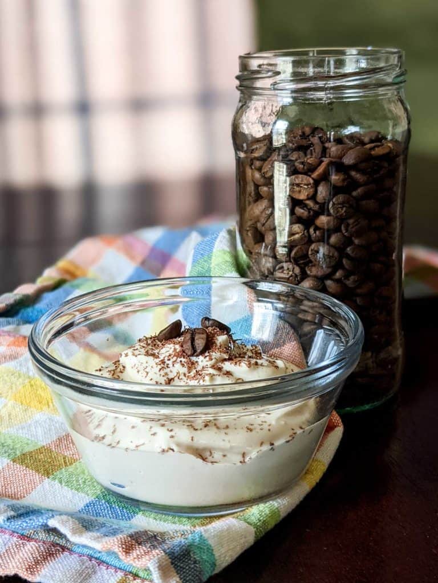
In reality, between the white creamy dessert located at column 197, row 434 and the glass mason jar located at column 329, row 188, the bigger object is the glass mason jar.
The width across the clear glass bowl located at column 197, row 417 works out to 10.1 centimeters.
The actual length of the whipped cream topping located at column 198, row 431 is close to 8.1 centimeters.
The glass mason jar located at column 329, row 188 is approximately 6.8 centimeters in width.
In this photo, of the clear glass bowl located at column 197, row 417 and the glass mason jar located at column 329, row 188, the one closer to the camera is the clear glass bowl.
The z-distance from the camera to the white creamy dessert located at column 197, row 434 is 40.1 centimeters.
